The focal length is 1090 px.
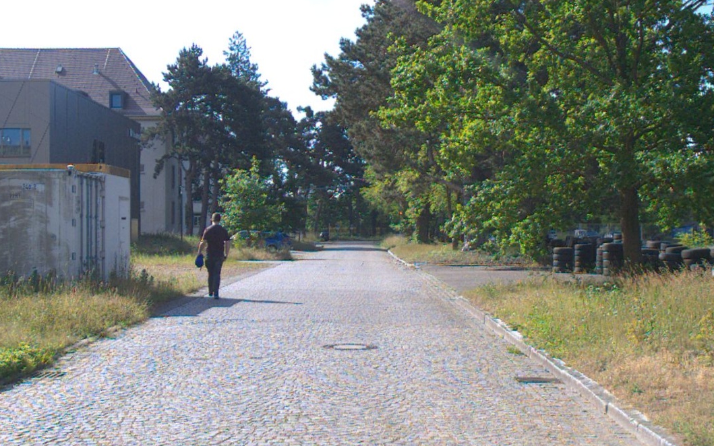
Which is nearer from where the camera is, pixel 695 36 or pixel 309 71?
pixel 695 36

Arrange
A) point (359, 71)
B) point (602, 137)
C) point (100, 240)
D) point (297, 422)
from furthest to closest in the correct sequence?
1. point (359, 71)
2. point (100, 240)
3. point (602, 137)
4. point (297, 422)

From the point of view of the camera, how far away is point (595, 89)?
2346 cm

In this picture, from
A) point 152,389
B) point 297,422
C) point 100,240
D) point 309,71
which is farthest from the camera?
point 309,71

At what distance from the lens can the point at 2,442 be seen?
8019 millimetres

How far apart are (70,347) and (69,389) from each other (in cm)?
365

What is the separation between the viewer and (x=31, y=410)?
9.47 meters

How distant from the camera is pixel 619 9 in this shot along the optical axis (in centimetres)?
2156

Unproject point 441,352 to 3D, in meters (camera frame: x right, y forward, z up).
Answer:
(1.09, 14.17, -1.61)

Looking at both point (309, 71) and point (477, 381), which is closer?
point (477, 381)

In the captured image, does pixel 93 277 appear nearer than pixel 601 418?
No

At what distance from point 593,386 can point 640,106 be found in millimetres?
12152

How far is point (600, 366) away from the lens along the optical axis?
11.2 m

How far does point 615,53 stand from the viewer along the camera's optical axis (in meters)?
24.4

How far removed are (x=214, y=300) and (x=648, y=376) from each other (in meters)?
14.1

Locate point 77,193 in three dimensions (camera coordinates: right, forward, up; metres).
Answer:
(-5.57, 21.61, 0.56)

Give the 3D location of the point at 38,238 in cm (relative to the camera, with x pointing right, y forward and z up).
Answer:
(-631, 2150, -29)

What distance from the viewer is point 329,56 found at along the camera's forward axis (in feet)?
156

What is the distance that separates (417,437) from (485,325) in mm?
10540

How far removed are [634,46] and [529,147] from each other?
372 centimetres

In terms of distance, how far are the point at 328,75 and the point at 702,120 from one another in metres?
34.5

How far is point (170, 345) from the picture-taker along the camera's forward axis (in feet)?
47.8

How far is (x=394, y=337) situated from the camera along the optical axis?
1591 cm
